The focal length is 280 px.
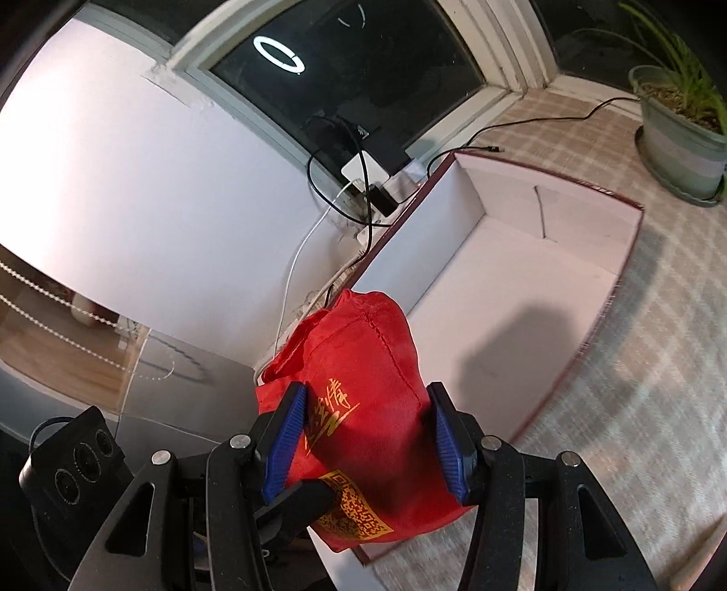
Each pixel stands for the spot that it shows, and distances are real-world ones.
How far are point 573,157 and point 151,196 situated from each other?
0.519m

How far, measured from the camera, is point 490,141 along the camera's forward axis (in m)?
0.337

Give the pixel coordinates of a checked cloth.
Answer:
[673, 364]

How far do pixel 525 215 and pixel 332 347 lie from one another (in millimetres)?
238

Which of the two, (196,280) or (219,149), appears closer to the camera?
(219,149)

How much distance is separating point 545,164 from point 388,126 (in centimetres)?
23.9

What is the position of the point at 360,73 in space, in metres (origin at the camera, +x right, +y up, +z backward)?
(-0.006, 0.341, -0.287)

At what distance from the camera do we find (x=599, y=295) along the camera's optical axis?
0.184 meters

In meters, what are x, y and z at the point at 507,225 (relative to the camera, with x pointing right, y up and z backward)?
(0.159, 0.100, -0.272)

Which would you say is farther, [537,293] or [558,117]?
[558,117]

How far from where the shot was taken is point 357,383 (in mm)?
99

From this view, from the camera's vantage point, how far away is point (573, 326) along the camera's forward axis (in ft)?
0.638

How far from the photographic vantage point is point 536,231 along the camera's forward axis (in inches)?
9.36

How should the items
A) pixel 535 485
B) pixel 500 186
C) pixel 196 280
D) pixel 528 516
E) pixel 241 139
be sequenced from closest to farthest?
pixel 535 485 < pixel 528 516 < pixel 500 186 < pixel 241 139 < pixel 196 280

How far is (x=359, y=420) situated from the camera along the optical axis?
93 mm

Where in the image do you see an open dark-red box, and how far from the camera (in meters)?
(583, 257), 0.200 meters

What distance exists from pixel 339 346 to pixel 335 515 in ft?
0.225

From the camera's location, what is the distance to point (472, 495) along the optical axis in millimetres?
60

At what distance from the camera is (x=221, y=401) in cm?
47.5
